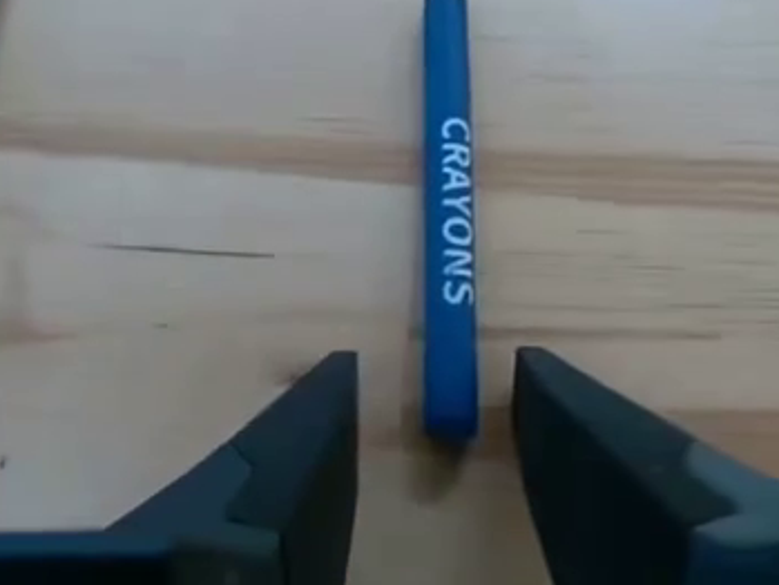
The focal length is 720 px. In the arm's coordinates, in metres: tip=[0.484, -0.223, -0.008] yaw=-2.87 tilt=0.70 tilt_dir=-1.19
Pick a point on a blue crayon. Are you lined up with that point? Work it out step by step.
Blue crayon: pixel (447, 208)
Where the gripper would land if lowered straight down: (447, 377)
Error right in the image ≈ 0.001 m
Error up in the image ≈ 0.023 m
Image right, in the arm's axes = (cos(yaw), sin(yaw)) = (cos(-2.87), sin(-2.87)) = (-0.963, -0.268)
Image up, in the arm's axes = (-sin(yaw), cos(yaw)) = (0.268, -0.963)
Move = error right × image right + error up × image up = 0.001 × (-0.963, -0.268) + 0.023 × (0.268, -0.963) = (0.005, -0.022) m
New position = tip + move = (0.484, -0.223) + (0.005, -0.022) = (0.489, -0.245) m
Distance to move = √(0.005² + (-0.022)²) = 0.023 m
Lined up (within 0.02 m)? 0.023 ≥ 0.02, so no
